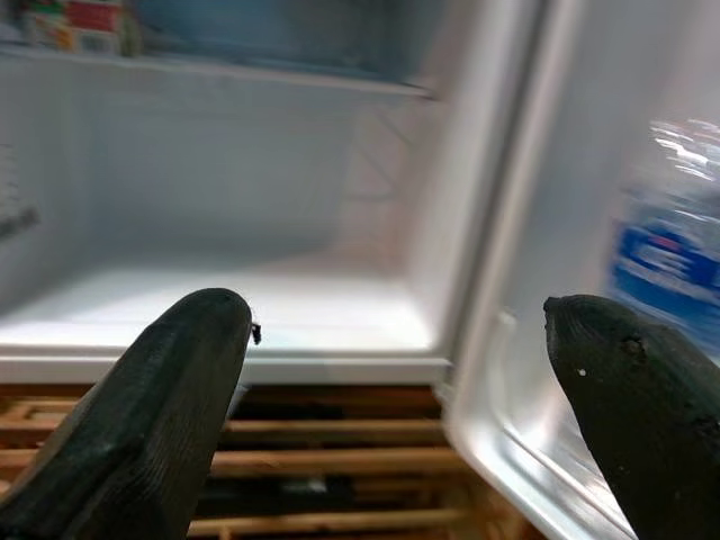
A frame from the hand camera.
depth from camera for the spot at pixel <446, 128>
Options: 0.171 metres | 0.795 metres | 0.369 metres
0.369 metres
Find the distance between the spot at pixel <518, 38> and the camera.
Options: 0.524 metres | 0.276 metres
0.276 metres
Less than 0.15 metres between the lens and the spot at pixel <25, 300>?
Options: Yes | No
No
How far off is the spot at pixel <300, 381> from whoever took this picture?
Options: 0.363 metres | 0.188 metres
0.363 metres
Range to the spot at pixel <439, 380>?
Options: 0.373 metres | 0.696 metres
0.373 metres
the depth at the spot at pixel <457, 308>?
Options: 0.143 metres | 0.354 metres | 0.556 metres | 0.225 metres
0.354 metres
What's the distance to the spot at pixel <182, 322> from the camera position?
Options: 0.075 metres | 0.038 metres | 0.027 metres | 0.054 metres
0.075 metres
